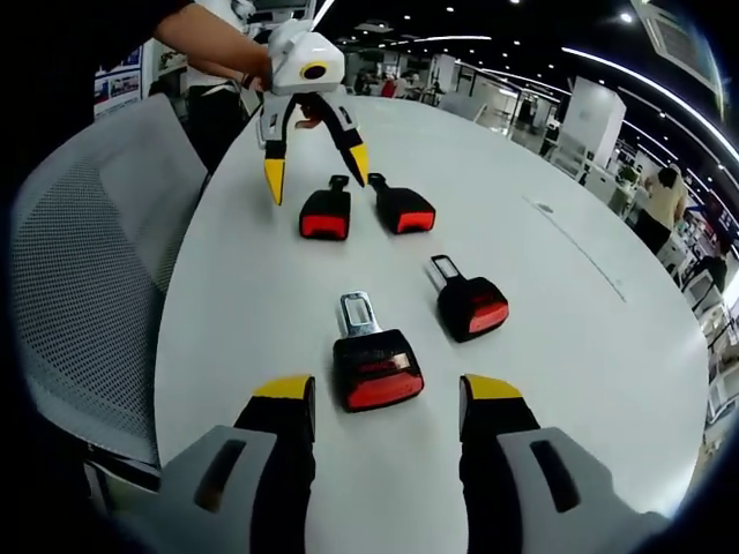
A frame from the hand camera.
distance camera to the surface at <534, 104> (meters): 3.384
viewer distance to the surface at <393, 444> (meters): 0.128
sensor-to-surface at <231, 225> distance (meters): 0.257
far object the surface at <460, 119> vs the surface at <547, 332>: surface at <460, 119>
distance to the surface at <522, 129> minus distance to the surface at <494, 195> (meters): 3.362
